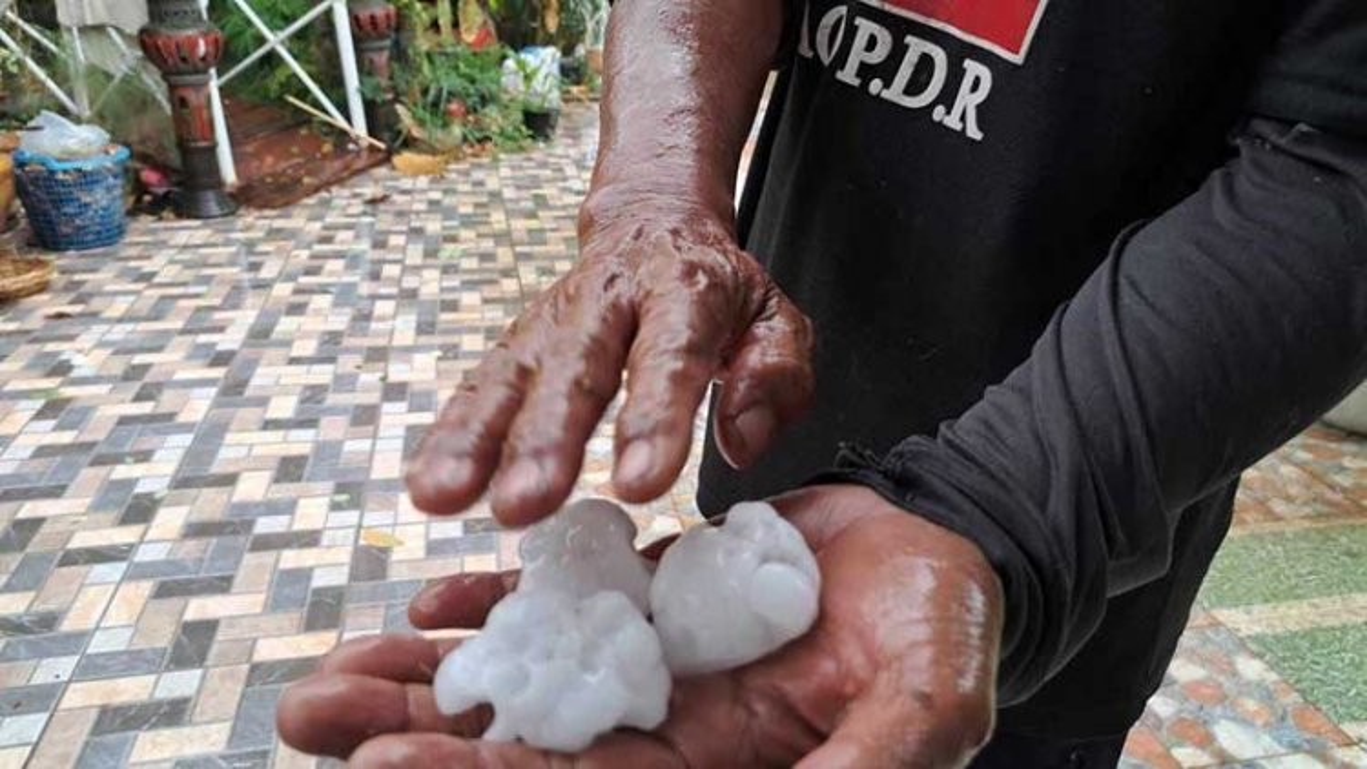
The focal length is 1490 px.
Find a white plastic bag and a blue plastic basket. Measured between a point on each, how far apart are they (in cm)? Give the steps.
White plastic bag: pixel (62, 137), depth ≈ 373.3 cm
Blue plastic basket: pixel (73, 199), depth ≈ 370.6 cm
Difference in the image plane ≈ 16.4 cm
Depth difference = 373.3 − 370.6 = 2.7 cm
Total distance = √(difference in the image plane² + depth difference²) = √(16.4² + 2.7²) = 16.6 cm
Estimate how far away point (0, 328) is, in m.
3.190
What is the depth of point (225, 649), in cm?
207.1
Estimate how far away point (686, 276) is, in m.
0.949
